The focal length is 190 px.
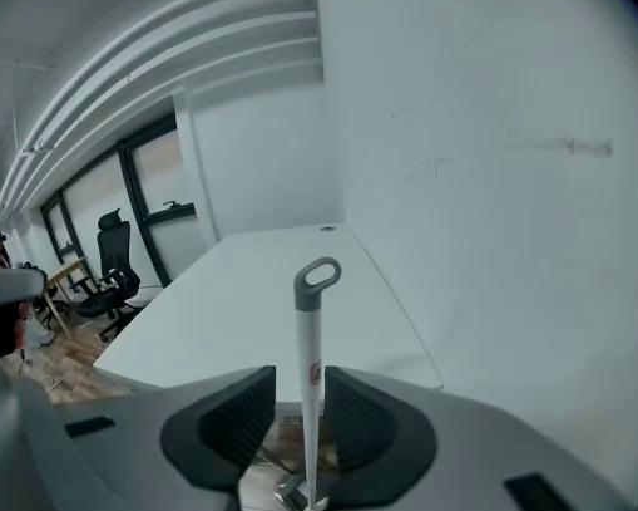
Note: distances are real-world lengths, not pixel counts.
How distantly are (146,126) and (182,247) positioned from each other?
4.162ft

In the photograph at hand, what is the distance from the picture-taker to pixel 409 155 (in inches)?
10.24

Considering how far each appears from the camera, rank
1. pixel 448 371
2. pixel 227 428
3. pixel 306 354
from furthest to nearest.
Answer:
pixel 448 371 > pixel 306 354 > pixel 227 428

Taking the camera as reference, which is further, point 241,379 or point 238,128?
point 238,128

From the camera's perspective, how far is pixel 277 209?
53.06 inches

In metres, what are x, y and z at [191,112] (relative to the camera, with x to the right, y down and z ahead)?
(-0.875, -1.060, 1.021)

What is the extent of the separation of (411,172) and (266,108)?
1.27m

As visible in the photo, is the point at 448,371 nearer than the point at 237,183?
Yes

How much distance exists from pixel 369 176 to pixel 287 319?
398mm

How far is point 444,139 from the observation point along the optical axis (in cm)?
17.7

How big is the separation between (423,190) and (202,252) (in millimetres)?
1985

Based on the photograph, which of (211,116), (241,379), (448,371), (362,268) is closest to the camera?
(241,379)

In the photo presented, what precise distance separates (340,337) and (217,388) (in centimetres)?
24.1

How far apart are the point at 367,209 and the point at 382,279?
210 millimetres

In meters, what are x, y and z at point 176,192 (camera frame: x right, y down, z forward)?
(-1.346, -0.636, 1.494)

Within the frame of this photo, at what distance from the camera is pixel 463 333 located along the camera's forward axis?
16.8 centimetres

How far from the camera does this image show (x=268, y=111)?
1083 mm

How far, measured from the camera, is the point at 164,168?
1391mm

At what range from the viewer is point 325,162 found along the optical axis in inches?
48.44

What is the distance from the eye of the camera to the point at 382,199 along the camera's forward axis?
40.1 centimetres

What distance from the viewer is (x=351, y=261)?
52.0 cm

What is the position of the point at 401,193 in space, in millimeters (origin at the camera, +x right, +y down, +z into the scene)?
(139, -103, 306)

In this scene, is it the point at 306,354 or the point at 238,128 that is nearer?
the point at 306,354
